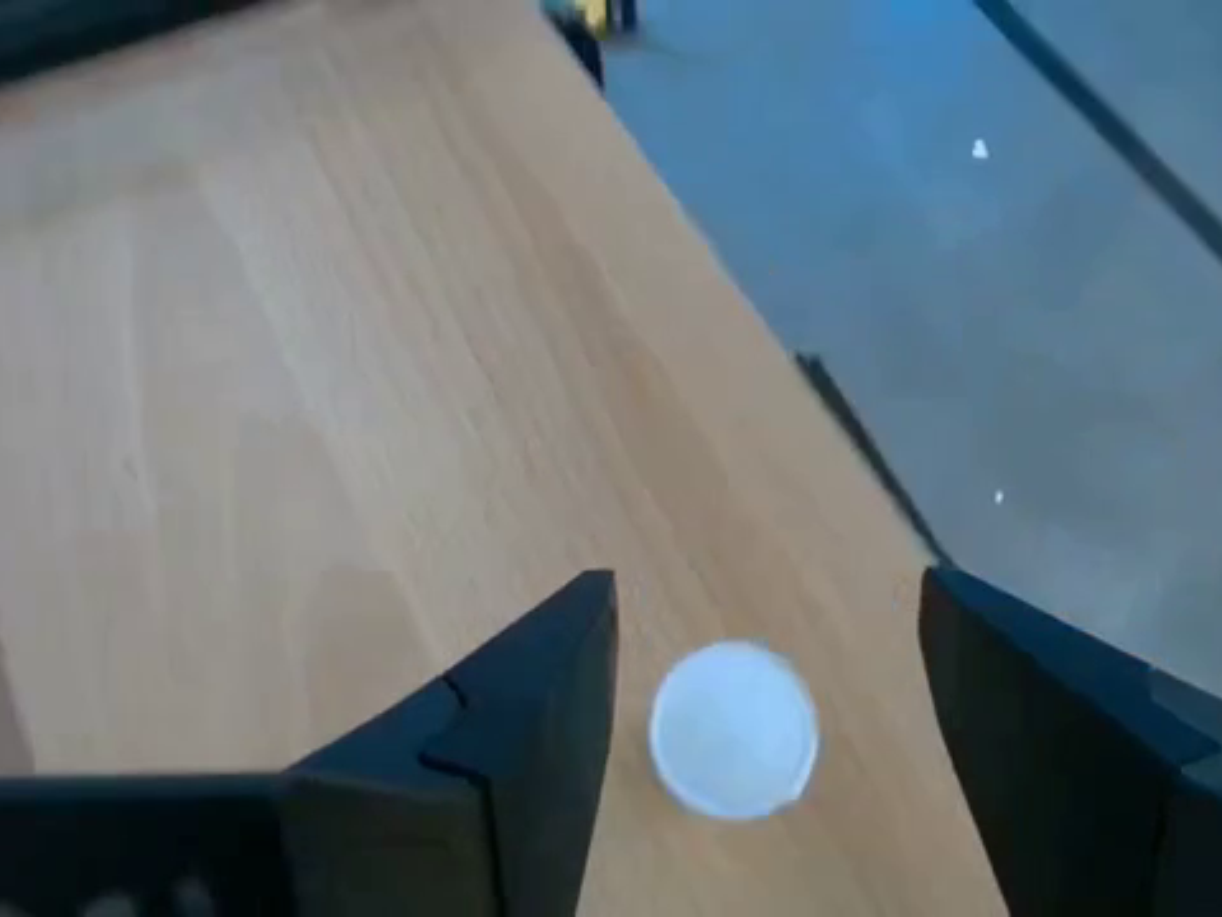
- For a two-finger grasp, how wide is the white cap? Answer in centimetres. Reply in plain English.
- Around 2.7 centimetres, I'd say.
- What depth would a depth sensor at the camera report for the white cap? Answer in centimetres. Reply in plain English.
- About 12.7 centimetres from the camera.
